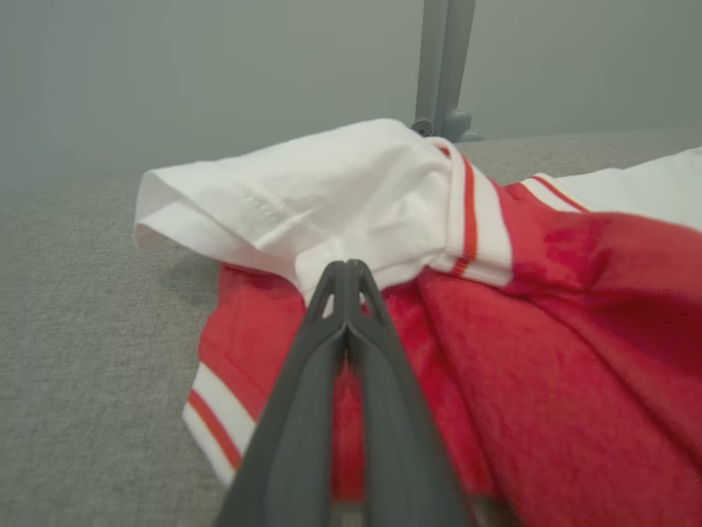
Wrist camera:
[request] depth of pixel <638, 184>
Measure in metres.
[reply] 0.188
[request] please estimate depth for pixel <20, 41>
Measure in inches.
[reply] 15.0
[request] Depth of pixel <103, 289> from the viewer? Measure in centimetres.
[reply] 14.9
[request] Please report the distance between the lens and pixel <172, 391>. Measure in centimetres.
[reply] 11.6
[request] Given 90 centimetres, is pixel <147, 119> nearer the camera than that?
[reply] yes
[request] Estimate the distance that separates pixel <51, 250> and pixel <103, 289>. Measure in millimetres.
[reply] 52
